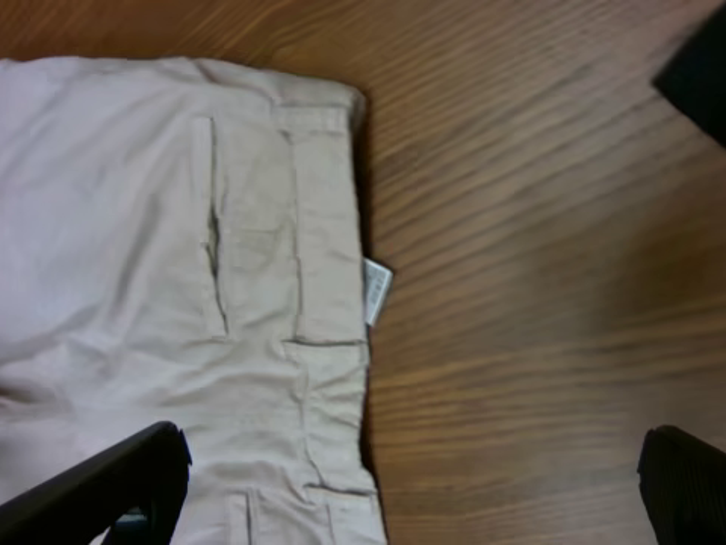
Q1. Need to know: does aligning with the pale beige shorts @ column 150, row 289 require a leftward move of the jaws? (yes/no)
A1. Yes

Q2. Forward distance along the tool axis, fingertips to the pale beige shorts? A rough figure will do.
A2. 234 millimetres

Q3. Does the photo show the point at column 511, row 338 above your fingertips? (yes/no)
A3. Yes

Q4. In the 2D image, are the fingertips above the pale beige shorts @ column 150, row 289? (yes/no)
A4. No

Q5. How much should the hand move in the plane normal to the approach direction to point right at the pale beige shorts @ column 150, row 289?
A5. Left: 187 millimetres, down: 84 millimetres

